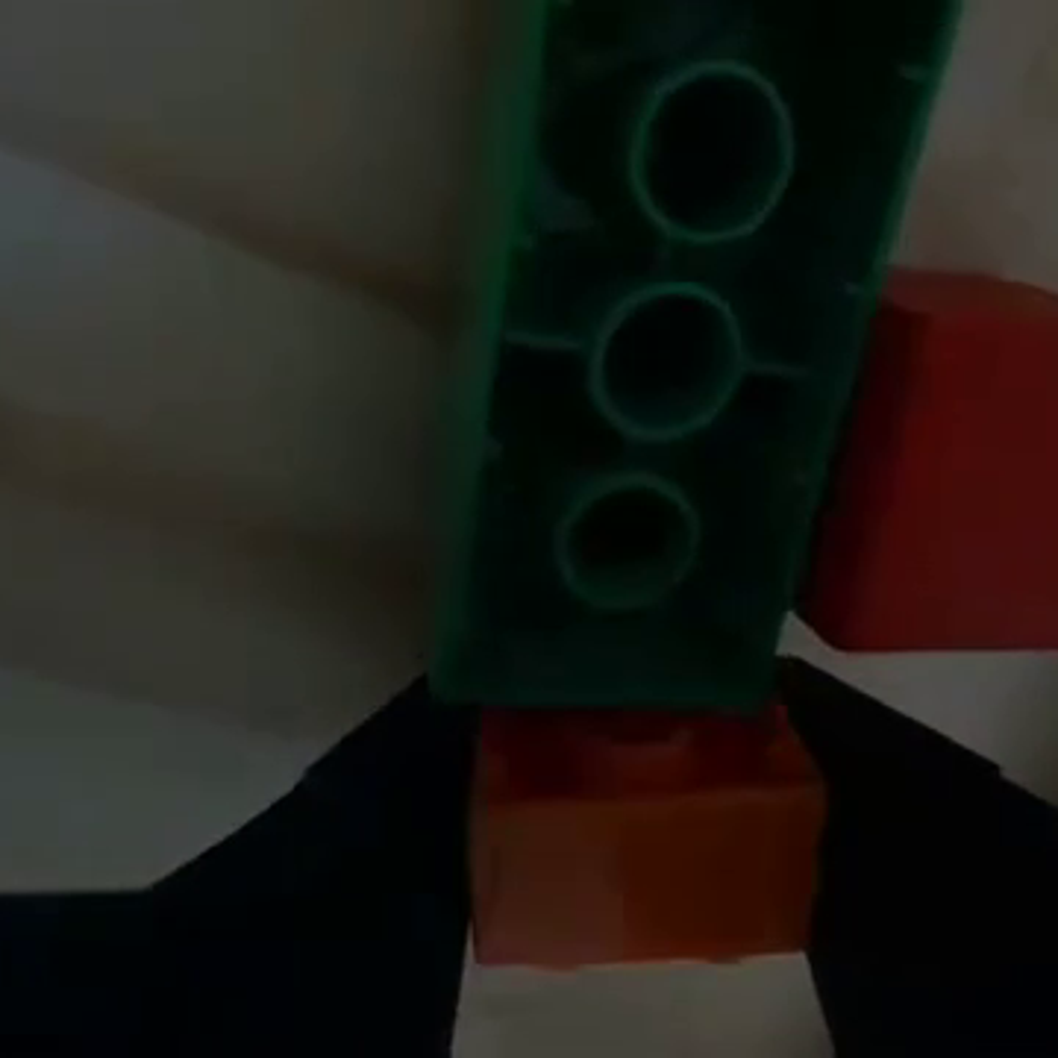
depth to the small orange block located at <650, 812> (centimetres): 8.1
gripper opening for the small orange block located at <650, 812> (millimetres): 30
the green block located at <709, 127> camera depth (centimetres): 7.2
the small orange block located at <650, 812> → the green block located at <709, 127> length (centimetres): 5.5
